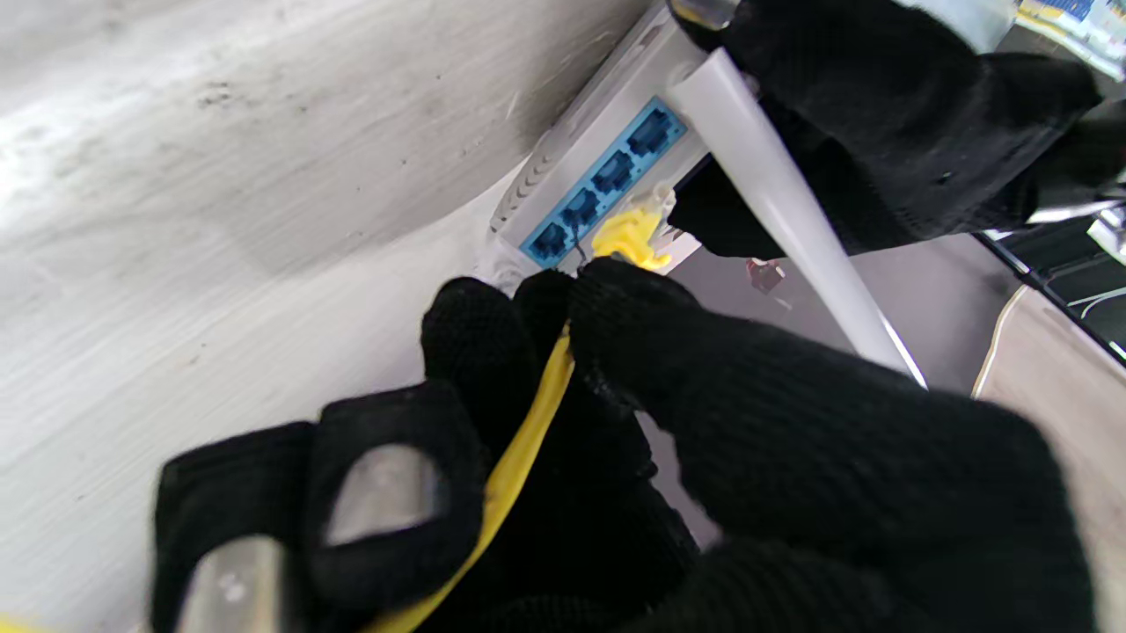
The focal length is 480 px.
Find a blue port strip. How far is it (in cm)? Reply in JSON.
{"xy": [654, 130], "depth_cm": 14.0}
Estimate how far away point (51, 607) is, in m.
0.24
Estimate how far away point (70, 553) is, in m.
0.21
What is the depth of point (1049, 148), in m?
0.12
